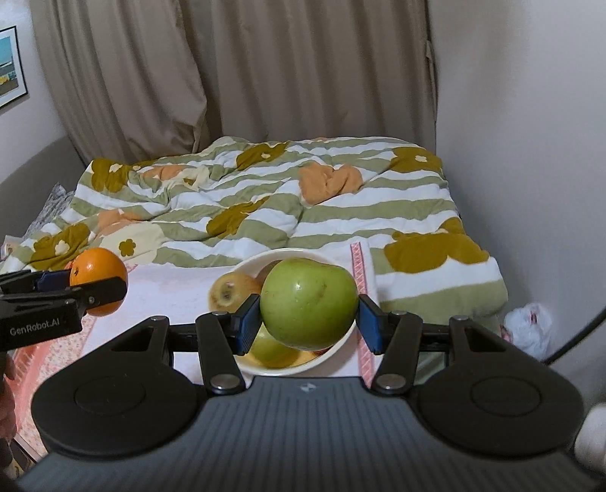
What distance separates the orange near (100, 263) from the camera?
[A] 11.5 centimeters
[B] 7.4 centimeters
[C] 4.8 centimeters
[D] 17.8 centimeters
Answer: D
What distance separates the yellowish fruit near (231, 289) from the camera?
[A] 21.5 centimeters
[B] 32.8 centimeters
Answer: B
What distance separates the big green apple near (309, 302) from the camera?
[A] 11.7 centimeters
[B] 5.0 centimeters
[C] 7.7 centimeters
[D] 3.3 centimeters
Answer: A
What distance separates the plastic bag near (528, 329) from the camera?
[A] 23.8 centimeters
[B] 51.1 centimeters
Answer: B
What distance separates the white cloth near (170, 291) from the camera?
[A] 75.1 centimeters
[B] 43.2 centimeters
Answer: B
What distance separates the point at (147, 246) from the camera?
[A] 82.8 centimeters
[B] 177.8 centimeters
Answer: A
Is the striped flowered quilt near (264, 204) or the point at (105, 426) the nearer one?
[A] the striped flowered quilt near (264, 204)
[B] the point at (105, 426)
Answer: B
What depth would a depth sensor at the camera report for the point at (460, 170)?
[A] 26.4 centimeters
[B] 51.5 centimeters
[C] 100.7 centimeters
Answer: C
